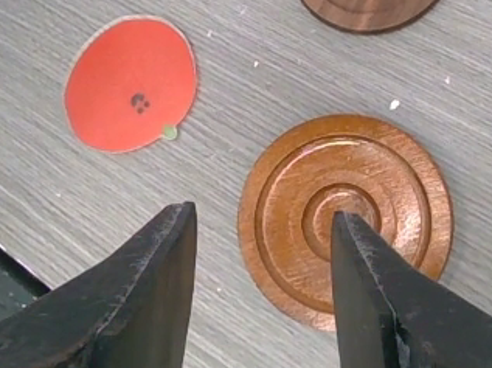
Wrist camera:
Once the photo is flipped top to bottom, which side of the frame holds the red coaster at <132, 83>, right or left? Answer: Left
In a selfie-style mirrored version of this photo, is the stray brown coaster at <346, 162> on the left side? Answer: Yes
